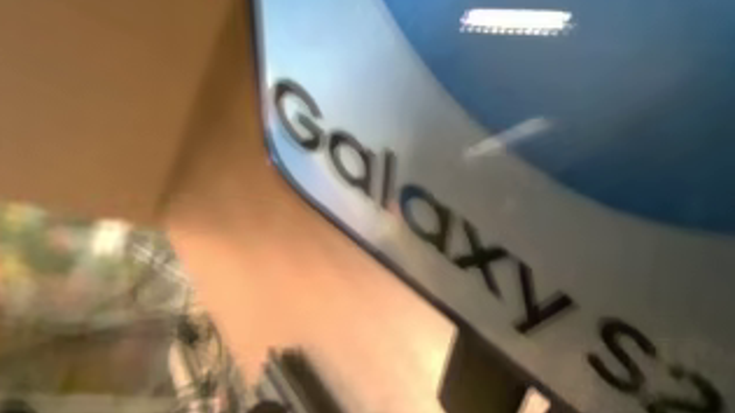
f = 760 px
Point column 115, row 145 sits 0.8 meters from the camera.
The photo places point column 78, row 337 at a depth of 2.5 meters.
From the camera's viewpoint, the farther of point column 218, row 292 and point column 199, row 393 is point column 199, row 393.
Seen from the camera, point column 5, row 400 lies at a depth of 2.2 meters.
